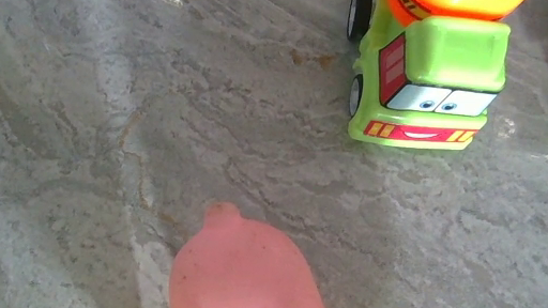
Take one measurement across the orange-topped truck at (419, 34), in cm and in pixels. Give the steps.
Actual size ≈ 3.7 cm
Edges: (347, 32), (507, 37)
Size in pixels = sqrt((507 - 347)^2 + (37 - 32)^2) = 160 px
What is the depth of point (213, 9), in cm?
11.8
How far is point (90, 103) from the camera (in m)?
0.113
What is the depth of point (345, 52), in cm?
11.2
